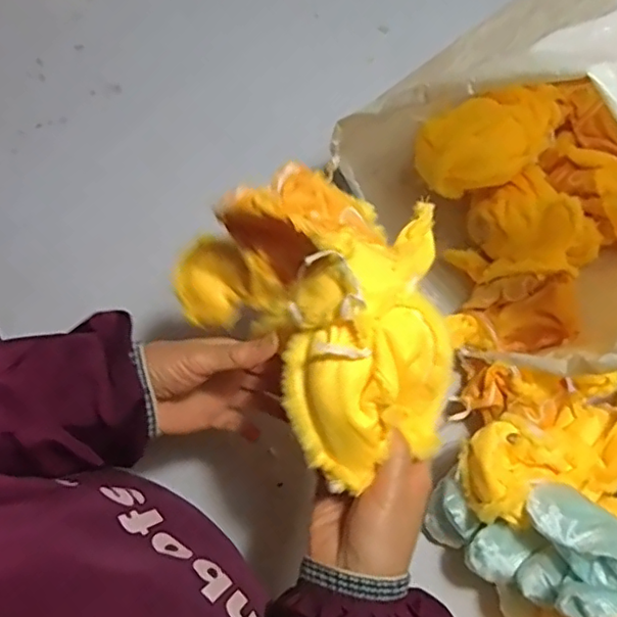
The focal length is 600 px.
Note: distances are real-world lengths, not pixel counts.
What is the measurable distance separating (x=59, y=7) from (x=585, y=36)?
662 mm

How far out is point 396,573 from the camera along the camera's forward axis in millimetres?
359

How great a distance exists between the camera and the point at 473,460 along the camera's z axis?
54.9 centimetres

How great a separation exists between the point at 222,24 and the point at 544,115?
44.4 centimetres

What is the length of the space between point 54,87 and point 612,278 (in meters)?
0.717

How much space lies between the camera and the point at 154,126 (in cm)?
80.1

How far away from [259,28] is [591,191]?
0.487m

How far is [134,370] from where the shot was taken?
40.8 centimetres

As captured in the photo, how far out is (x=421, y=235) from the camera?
1.454ft

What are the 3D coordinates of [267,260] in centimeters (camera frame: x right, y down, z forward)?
(-2.9, -3.3, 41.2)

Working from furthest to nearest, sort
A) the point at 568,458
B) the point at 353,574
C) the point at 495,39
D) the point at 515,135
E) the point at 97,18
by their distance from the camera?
the point at 97,18 > the point at 515,135 > the point at 568,458 > the point at 495,39 > the point at 353,574

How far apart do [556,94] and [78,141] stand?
58.0 cm

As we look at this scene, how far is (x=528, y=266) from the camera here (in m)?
0.598

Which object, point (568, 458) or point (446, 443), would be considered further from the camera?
point (446, 443)

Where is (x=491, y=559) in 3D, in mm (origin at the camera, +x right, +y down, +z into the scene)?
(166, 228, 541)

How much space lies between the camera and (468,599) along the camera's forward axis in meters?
0.608

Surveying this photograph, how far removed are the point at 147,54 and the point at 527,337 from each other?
23.48 inches

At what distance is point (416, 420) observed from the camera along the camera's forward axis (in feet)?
1.301

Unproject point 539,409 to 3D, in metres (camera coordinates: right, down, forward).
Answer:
(0.225, 0.098, 0.581)

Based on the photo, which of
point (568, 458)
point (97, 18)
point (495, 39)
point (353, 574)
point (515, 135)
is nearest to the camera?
point (353, 574)

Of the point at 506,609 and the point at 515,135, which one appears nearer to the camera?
the point at 506,609

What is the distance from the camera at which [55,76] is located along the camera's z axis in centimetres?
74.4

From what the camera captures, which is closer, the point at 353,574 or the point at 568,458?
the point at 353,574
